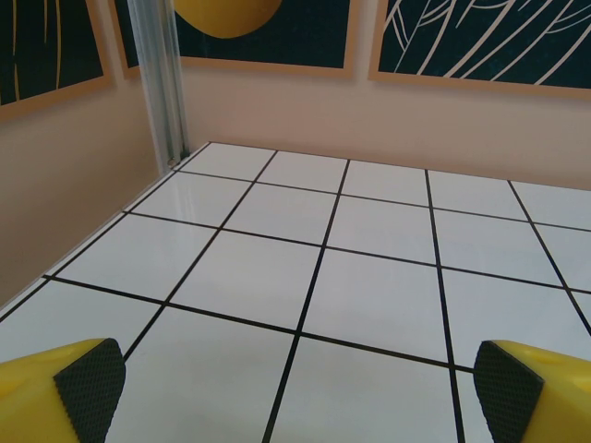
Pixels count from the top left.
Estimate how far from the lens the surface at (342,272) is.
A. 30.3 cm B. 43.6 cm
A
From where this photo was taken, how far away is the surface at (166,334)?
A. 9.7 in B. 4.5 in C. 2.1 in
A
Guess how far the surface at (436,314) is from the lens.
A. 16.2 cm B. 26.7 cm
B
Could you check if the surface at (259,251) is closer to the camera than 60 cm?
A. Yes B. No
A
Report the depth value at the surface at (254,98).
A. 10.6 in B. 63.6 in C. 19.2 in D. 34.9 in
C
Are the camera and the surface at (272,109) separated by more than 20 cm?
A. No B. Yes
B
